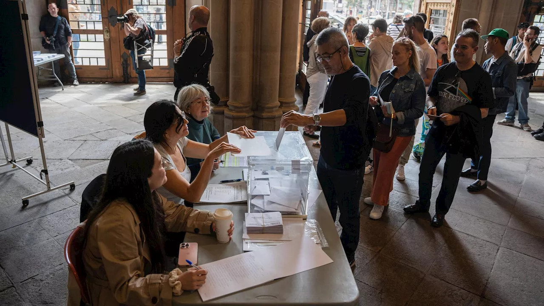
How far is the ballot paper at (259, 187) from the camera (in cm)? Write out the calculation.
Opposite edges: (250, 190), (270, 190)
Physical size: about 11.0 cm
Size in pixels = 270 - 250 = 20 px
Focal length: about 400 px
Distance = focal length * physical size / size in pixels = 400 * 11.0 / 20 = 220.0 cm
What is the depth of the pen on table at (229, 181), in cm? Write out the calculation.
Opposite edges: (220, 182), (243, 179)
Physical size: about 14.7 cm
Size in pixels = sqrt((243 - 220)^2 + (182 - 179)^2) = 23 px
Distance = focal length * physical size / size in pixels = 400 * 14.7 / 23 = 255.7 cm
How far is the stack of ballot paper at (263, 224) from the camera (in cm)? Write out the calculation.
Opposite edges: (244, 223), (282, 223)
Physical size: about 18.7 cm
Size in pixels = 282 - 244 = 38 px
Distance = focal length * physical size / size in pixels = 400 * 18.7 / 38 = 196.8 cm
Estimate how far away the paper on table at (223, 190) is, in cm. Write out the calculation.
Opposite edges: (201, 196), (247, 191)
Physical size: about 27.1 cm
Size in pixels = sqrt((247 - 201)^2 + (196 - 191)^2) = 46 px
Distance = focal length * physical size / size in pixels = 400 * 27.1 / 46 = 235.7 cm
